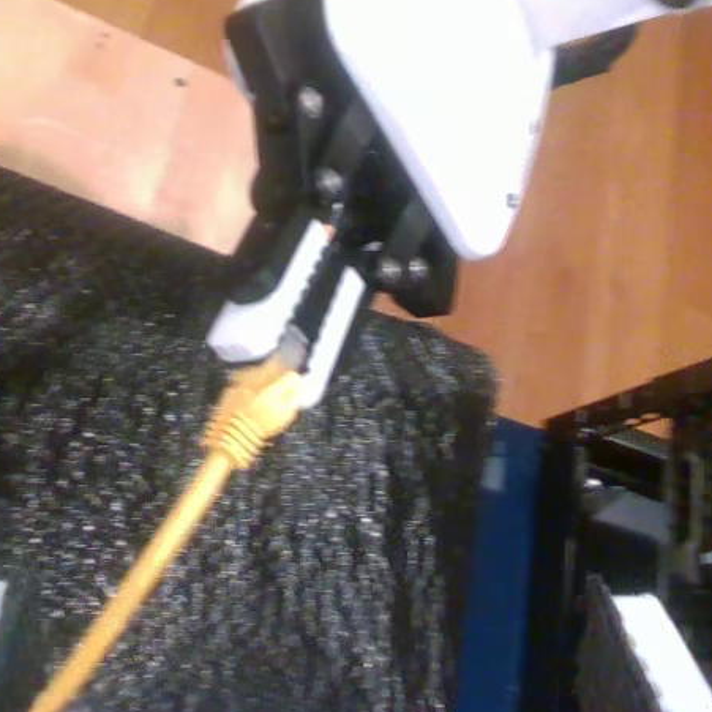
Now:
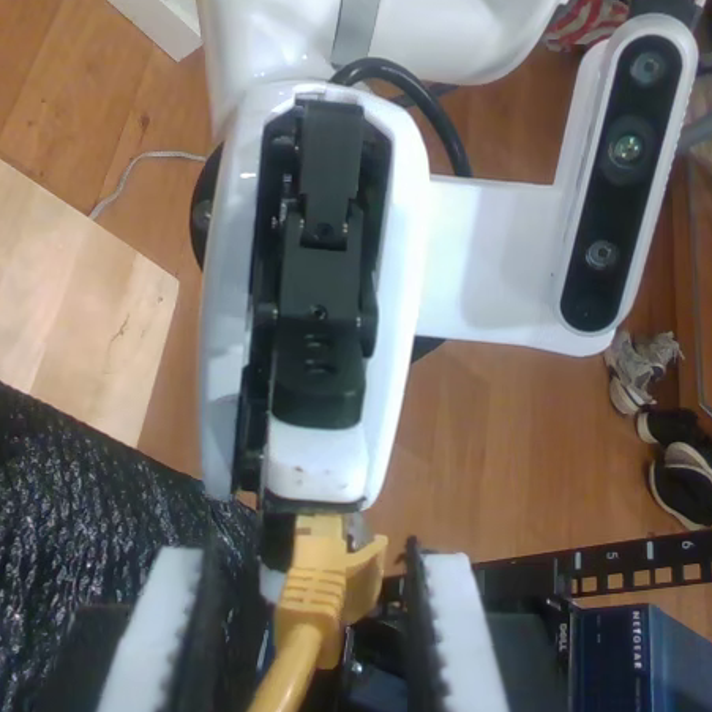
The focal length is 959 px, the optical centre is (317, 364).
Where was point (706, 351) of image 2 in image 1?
out of view
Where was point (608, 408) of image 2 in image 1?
out of view
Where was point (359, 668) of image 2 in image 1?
[597, 487]
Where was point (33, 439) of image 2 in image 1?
hidden
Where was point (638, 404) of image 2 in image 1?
out of view
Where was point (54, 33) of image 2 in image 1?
out of view
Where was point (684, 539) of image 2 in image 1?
out of view
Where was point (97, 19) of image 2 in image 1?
out of view
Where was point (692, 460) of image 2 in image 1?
out of view
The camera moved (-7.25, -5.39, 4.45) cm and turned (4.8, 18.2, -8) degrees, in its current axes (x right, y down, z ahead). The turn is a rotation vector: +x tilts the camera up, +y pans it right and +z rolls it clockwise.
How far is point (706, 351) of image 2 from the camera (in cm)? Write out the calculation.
In image 1: out of view, so can't triangulate
Estimated depth ≈ 315.6 cm
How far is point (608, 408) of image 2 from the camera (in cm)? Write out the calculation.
In image 1: out of view, so can't triangulate
Estimated depth ≈ 297.2 cm
